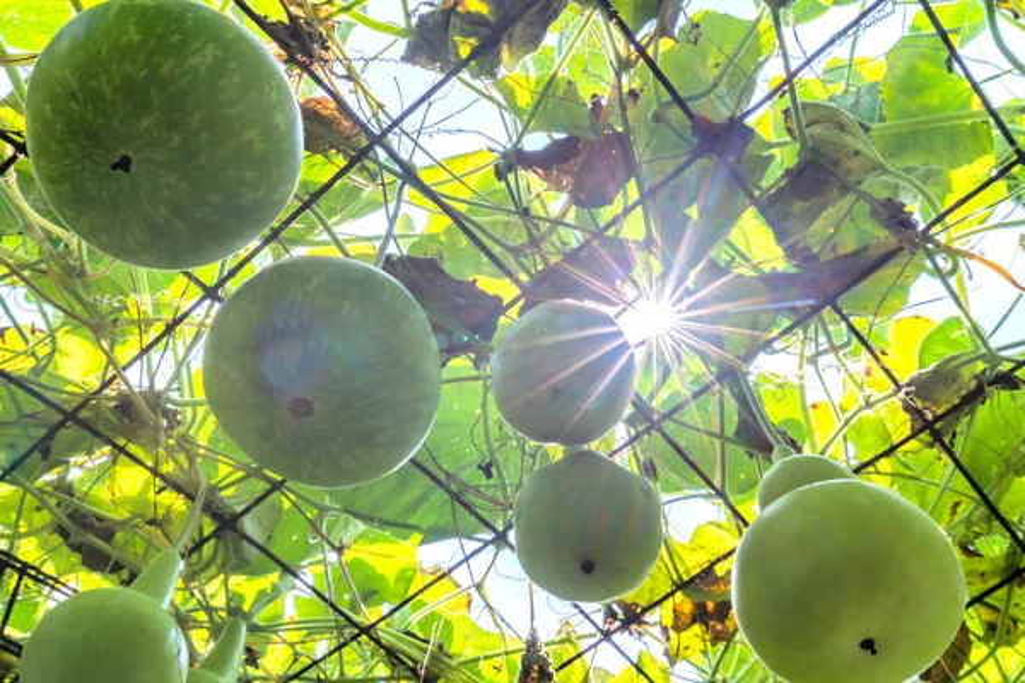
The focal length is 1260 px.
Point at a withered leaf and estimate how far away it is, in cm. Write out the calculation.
Pixel: (819, 176)
Endpoints: (783, 250), (849, 115)
Size in pixels = sqrt((849 - 783)^2 + (250 - 115)^2) = 150 px
Real size: about 15.1 cm
Depth = focal length * real size / size in pixels = 1260 * 15.1 / 150 = 126.8 cm
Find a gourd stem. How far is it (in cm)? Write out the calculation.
Pixel: (759, 410)
Endpoints: (738, 373), (778, 446)
Size in pixels = sqrt((778 - 738)^2 + (446 - 373)^2) = 83 px
Real size: about 8.4 cm
Depth = focal length * real size / size in pixels = 1260 * 8.4 / 83 = 127.5 cm
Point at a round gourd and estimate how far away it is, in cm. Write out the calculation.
Pixel: (323, 371)
Endpoints: (219, 309), (427, 431)
Size in pixels = sqrt((427 - 219)^2 + (431 - 309)^2) = 241 px
Real size: about 20.8 cm
Depth = focal length * real size / size in pixels = 1260 * 20.8 / 241 = 108.7 cm
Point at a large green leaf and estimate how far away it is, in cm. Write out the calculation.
Pixel: (928, 98)
Endpoints: (904, 36), (948, 168)
Size in pixels = sqrt((948 - 904)^2 + (168 - 36)^2) = 139 px
Real size: about 15.8 cm
Depth = focal length * real size / size in pixels = 1260 * 15.8 / 139 = 143.2 cm
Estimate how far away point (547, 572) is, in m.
1.203
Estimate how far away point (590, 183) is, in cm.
132.4
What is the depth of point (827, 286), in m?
1.273
